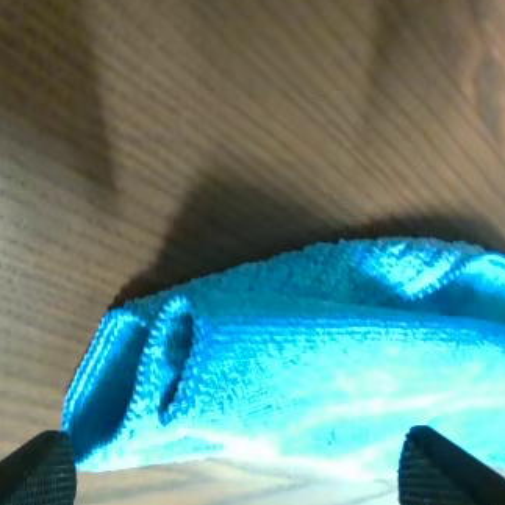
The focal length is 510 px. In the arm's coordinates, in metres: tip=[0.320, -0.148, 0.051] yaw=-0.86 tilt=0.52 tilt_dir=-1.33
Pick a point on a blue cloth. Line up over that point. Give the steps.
Blue cloth: pixel (350, 341)
Where the gripper would land: (120, 266)
Offset right in the image ≈ 0.056 m
Offset up in the image ≈ -0.023 m
Image right, in the arm's axes = (cos(yaw), sin(yaw)) = (cos(-0.86), sin(-0.86)) = (0.652, -0.758)
Image up, in the arm's axes = (-sin(yaw), cos(yaw)) = (0.758, 0.652)
Move = offset right * image right + offset up * image up = 0.056 * (0.652, -0.758) + (-0.023) * (0.758, 0.652) = (0.019, -0.057) m
New position = tip + move = (0.320, -0.148) + (0.019, -0.057) = (0.339, -0.205) m
Distance to move = sqrt(0.019^2 + (-0.057)^2) = 0.060 m
Lined up to begin with (within 0.02 m)? 0.060 >= 0.02, so no
